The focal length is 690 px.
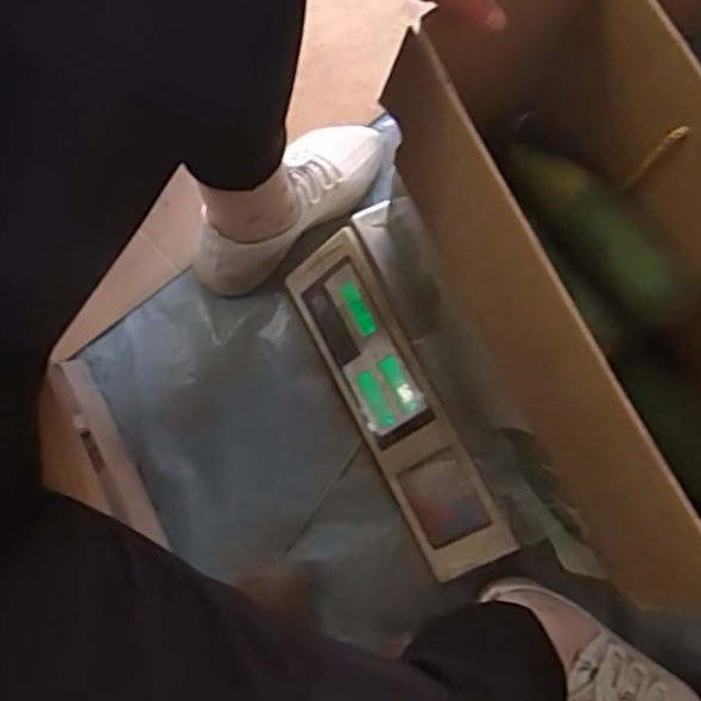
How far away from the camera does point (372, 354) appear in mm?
672

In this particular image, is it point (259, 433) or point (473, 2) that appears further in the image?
point (259, 433)

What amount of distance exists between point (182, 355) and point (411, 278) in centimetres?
25.2

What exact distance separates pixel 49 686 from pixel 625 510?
286 mm

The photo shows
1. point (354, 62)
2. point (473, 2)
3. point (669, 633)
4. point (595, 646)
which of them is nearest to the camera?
point (473, 2)

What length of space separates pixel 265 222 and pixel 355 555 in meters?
0.32

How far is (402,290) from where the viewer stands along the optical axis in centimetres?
63.7

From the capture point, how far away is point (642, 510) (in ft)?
1.15

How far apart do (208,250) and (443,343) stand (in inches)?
9.83

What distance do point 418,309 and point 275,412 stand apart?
189 mm

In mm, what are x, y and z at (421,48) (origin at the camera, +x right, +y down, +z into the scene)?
(40, -172, 383)

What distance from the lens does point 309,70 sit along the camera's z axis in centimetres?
81.0

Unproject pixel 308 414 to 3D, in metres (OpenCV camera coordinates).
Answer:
(-0.042, 0.063, 0.709)

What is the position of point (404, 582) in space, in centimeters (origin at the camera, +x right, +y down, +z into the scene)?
(5.1, 21.5, 65.8)

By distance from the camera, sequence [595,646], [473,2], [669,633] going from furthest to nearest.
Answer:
[669,633] > [595,646] > [473,2]

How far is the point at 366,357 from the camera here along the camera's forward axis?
2.220 feet

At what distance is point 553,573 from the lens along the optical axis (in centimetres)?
65.5

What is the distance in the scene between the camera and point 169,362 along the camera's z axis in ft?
2.35

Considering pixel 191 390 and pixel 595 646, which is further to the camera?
pixel 191 390

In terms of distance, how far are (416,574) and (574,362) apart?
372mm

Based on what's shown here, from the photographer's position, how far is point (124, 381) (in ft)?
2.33

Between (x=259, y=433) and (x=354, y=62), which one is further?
(x=354, y=62)

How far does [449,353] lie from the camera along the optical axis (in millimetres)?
600
